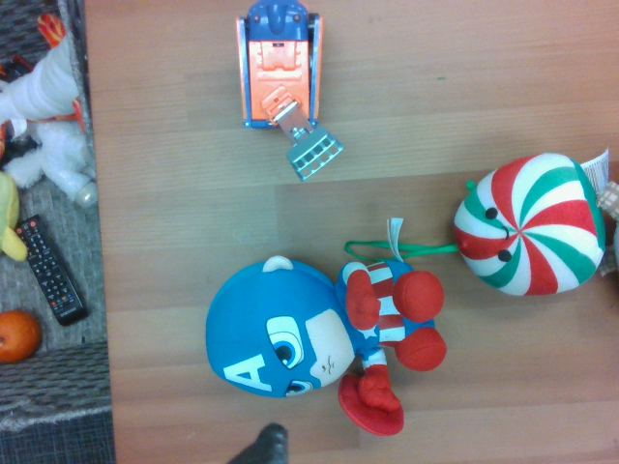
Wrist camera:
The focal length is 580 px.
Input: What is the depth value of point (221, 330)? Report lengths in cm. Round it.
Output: around 38 cm
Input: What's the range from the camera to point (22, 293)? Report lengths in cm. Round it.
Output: around 91 cm
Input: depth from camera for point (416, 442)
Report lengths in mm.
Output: around 425 mm
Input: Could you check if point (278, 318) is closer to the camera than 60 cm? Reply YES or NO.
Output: YES
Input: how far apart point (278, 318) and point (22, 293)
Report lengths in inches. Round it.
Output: around 27 in
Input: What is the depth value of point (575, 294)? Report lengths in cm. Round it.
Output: around 43 cm
